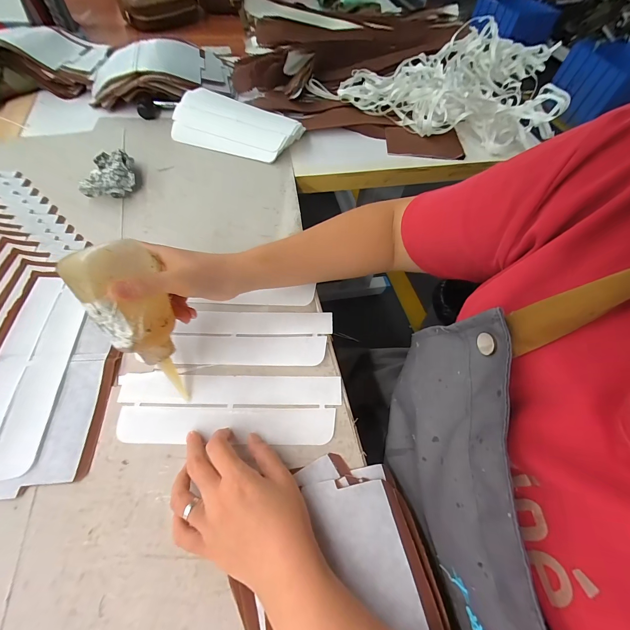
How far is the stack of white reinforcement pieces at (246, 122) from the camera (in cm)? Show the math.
Edges: (176, 105), (299, 139)
Real size ≈ 23.6 cm
Apparent size = √((299 − 176)² + (139 − 105)²) = 128 px
Focal length ≈ 290 px
Distance = focal length × real size / apparent size = 290 × 23.6 / 128 = 53.5 cm
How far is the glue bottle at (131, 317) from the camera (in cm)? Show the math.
Edges: (79, 250), (189, 398)
Real size ≈ 17.1 cm
Apparent size = √((189 − 79)² + (398 − 250)²) = 184 px
Distance = focal length × real size / apparent size = 290 × 17.1 / 184 = 27.0 cm
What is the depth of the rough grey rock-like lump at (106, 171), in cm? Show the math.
Edges: (79, 183), (136, 183)
Real size ≈ 8.9 cm
Apparent size = 136 − 79 = 57 px
Distance = focal length × real size / apparent size = 290 × 8.9 / 57 = 45.3 cm
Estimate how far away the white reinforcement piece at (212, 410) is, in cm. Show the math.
Edges: (118, 401), (342, 404)
Real size ≈ 23.2 cm
Apparent size = √((342 − 118)² + (404 − 401)²) = 224 px
Distance = focal length × real size / apparent size = 290 × 23.2 / 224 = 30.0 cm
